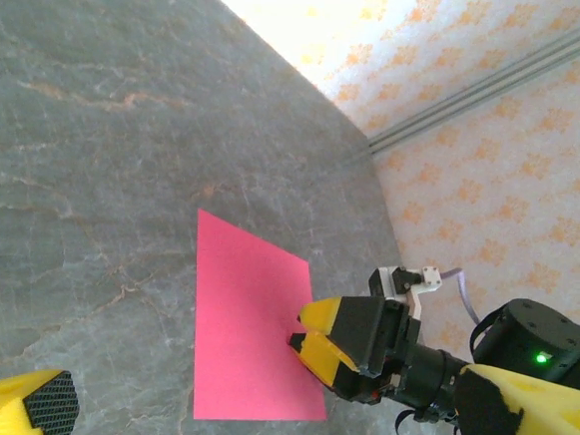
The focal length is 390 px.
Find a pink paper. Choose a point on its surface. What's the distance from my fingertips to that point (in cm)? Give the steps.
Where the fingertips would meet: at (260, 385), depth ≈ 9.4 cm
Pink paper: at (253, 284), depth ≈ 41.1 cm
Forward = object depth - fingertip depth = 41.1 - 9.4 = 31.7 cm
Right of the fingertips ≈ -0.4 cm
Down from the fingertips ≈ 1.2 cm
Total distance = √(forward² + right² + down²) = √(31.7² + (-0.4)² + 1.2²) = 31.7 cm
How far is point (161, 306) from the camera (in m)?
0.312
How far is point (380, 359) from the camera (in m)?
0.298
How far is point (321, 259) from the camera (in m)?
0.547
